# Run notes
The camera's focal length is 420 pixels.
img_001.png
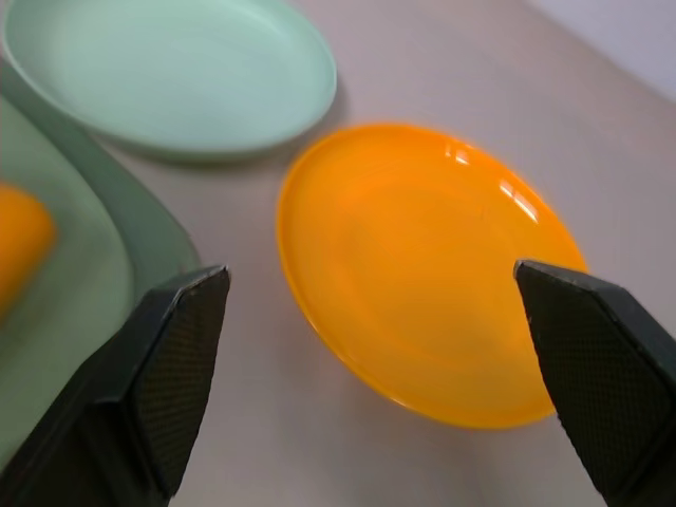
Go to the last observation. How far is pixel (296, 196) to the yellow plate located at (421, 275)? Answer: 3.3 in
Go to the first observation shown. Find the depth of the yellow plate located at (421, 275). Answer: 9.5 in
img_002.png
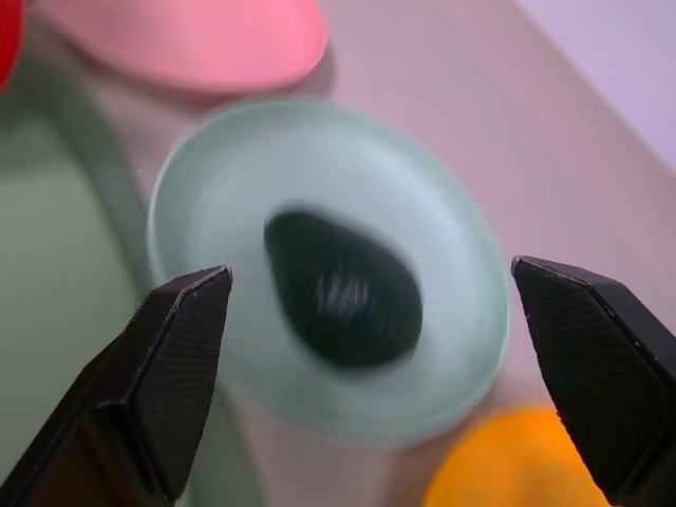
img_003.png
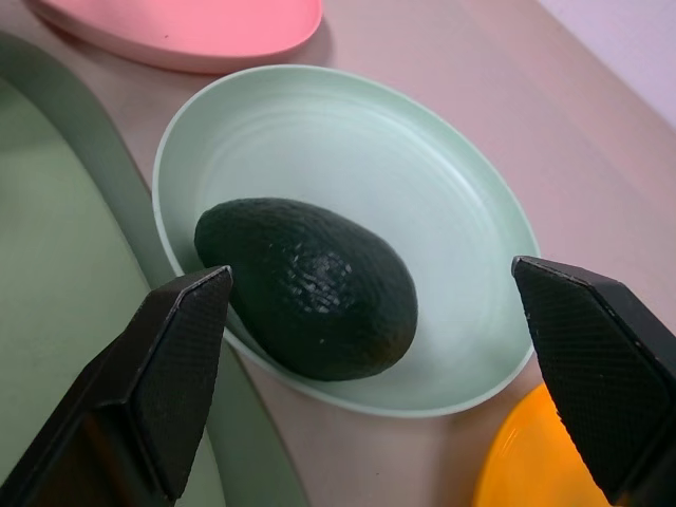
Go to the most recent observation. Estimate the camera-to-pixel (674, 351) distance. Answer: 2.5 in
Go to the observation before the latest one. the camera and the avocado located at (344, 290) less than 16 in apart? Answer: yes
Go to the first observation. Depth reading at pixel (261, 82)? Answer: 11.7 in
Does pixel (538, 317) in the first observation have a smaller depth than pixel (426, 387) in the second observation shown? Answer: yes
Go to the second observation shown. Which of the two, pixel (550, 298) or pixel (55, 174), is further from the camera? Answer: pixel (55, 174)
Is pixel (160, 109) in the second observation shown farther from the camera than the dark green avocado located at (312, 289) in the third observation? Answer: yes
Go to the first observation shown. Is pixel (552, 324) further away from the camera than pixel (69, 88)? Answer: no
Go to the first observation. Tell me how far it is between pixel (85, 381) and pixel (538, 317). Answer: 3.4 in
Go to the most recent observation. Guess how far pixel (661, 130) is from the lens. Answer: 19.4 in
